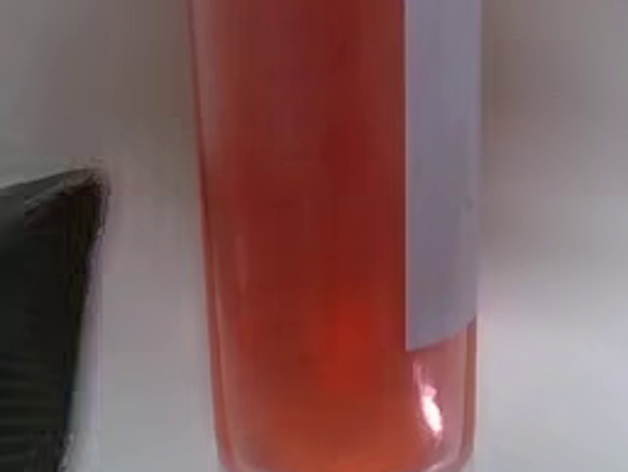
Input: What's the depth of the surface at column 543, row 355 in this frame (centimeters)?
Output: Roughly 11.0 cm.
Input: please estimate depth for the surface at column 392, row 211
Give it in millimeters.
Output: Roughly 91 mm.
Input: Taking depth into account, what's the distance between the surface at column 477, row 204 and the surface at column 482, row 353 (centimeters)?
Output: Roughly 1.8 cm.
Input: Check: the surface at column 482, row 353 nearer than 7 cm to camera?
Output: No.
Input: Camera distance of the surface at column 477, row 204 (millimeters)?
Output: Roughly 102 mm.
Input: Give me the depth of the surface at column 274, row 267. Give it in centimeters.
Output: Roughly 9.4 cm.
